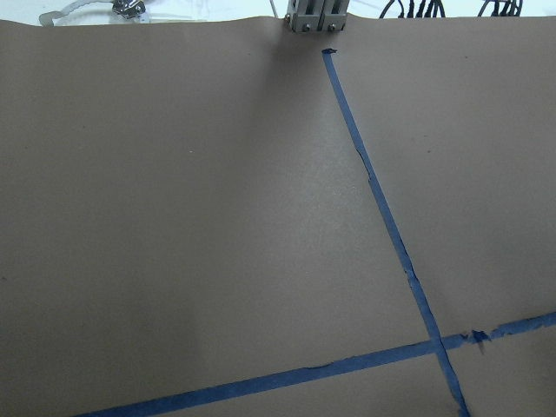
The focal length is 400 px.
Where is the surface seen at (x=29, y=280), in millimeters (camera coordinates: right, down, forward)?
(-189, 53, 307)

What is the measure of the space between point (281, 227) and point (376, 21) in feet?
1.079

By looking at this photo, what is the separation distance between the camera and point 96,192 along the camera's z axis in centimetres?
35.0

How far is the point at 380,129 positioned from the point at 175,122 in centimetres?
21.2

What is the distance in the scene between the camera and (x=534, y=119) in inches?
18.49

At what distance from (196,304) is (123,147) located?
6.55 inches

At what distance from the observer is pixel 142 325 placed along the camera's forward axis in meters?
0.302

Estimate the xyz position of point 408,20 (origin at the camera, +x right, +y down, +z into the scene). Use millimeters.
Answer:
(171, -250, 530)

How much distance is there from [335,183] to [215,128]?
0.431 feet

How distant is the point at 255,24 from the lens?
0.483 m

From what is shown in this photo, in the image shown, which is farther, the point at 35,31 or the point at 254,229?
the point at 35,31

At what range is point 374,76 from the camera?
46.9 cm

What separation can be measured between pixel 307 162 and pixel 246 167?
6.1 cm

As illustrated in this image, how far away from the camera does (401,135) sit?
42.9cm

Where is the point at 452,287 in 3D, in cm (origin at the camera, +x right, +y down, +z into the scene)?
(15.1, 6.6, 35.1)

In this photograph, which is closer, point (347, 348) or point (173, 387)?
point (173, 387)

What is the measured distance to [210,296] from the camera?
1.047 ft

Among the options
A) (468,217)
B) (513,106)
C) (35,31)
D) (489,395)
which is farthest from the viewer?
(513,106)

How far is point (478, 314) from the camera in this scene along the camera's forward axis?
1.120ft

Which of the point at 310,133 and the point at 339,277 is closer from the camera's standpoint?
the point at 339,277

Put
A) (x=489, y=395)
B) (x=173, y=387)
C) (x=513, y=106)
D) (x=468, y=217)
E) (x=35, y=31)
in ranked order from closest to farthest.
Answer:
(x=173, y=387) < (x=489, y=395) < (x=468, y=217) < (x=35, y=31) < (x=513, y=106)

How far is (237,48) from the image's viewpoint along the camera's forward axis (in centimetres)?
46.1

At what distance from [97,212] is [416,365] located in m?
0.287
